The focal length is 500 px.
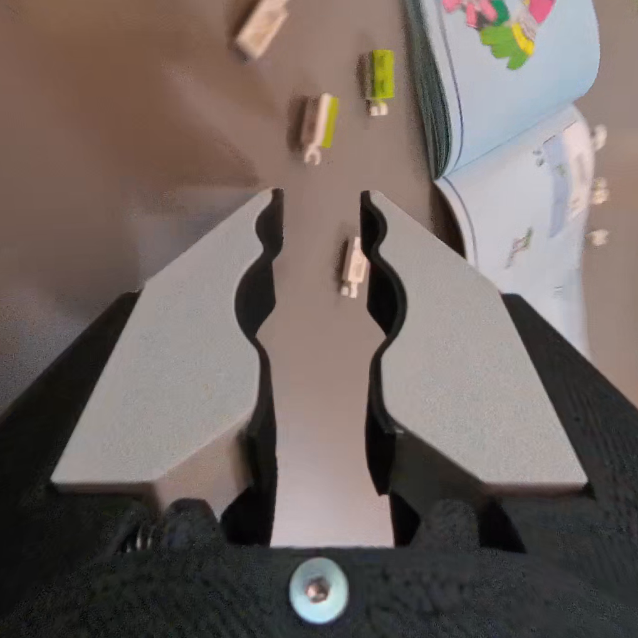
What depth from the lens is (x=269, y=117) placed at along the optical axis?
0.481 ft

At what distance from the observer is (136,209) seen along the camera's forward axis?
129 millimetres

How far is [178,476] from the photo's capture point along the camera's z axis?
6.9 cm

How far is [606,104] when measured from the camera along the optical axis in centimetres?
29.1

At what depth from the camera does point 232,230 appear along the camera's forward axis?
11.3 cm

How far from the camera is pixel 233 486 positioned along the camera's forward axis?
77 millimetres

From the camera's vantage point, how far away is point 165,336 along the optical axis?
87mm

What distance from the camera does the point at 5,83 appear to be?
103 millimetres

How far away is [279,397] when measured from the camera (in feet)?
0.593

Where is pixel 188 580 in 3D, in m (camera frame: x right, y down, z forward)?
(-0.013, 0.025, 0.056)

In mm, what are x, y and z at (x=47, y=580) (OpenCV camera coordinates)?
(-29, 27, 60)
